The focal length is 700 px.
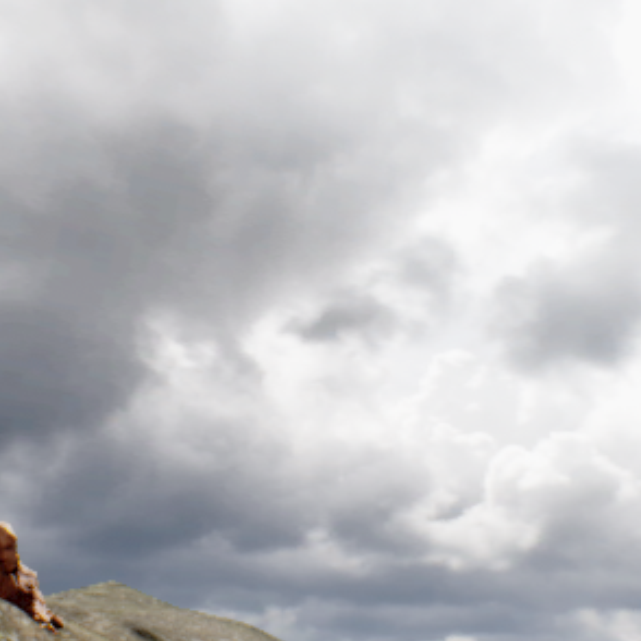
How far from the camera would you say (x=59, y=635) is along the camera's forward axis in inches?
2769

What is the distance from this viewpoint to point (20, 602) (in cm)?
7275

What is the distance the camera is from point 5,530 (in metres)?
72.6

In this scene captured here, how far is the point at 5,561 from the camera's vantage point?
236 feet

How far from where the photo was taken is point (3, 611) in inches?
2669
